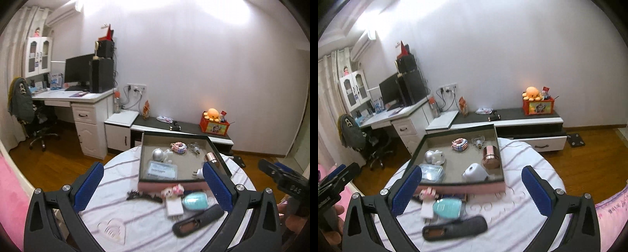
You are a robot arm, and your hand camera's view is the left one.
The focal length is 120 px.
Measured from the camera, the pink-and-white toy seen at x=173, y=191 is 0.26 m away.
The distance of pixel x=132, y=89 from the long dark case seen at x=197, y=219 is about 1.43 m.
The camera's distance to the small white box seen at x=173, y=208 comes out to 0.24 m.
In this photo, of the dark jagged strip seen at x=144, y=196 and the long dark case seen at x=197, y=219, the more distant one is the dark jagged strip.
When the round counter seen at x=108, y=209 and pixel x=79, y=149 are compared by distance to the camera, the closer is the round counter seen at x=108, y=209.
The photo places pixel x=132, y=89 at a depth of 1.41 m.
